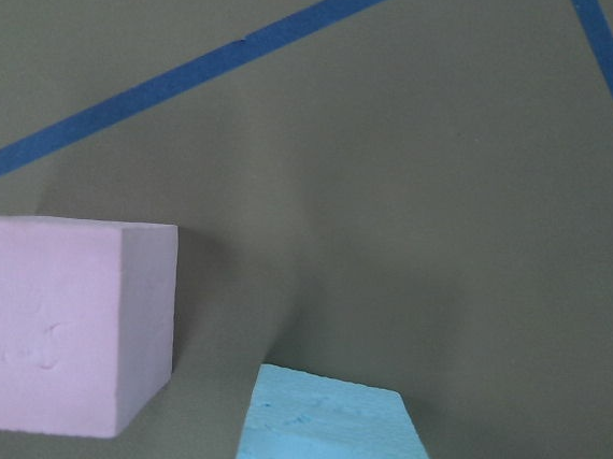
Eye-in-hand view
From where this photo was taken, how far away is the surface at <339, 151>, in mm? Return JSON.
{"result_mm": 200}
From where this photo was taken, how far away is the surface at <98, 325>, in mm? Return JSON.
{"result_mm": 145}
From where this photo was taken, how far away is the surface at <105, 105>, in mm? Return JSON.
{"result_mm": 200}
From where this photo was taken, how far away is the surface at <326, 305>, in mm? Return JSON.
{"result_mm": 202}
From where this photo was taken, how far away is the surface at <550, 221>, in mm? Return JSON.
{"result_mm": 200}
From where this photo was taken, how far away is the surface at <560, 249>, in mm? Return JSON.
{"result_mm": 200}
